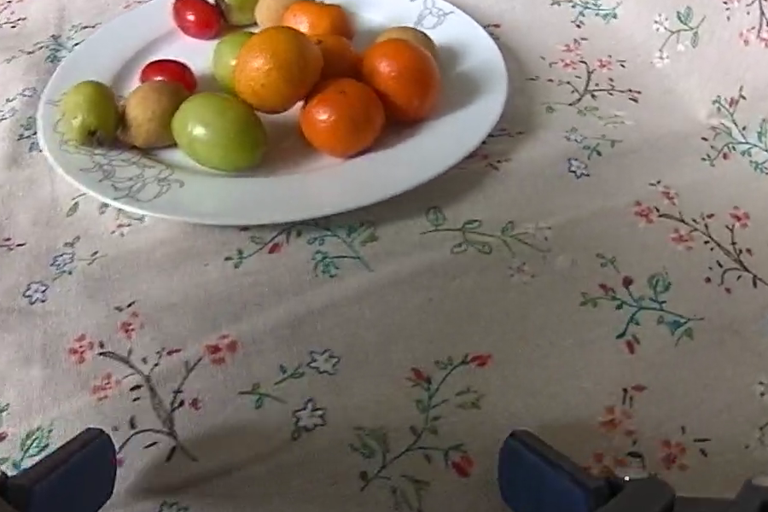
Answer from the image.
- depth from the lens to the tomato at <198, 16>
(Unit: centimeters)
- Maybe 29.3 centimeters.
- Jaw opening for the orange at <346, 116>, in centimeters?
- Looks like 2.7 centimeters.
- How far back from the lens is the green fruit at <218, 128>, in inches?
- It's about 8.6 inches away.
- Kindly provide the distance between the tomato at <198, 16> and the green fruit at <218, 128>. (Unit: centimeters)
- Best guess: 11.1 centimeters.
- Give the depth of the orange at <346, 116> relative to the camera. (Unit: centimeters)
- The orange at <346, 116> sits about 21.9 centimeters away.
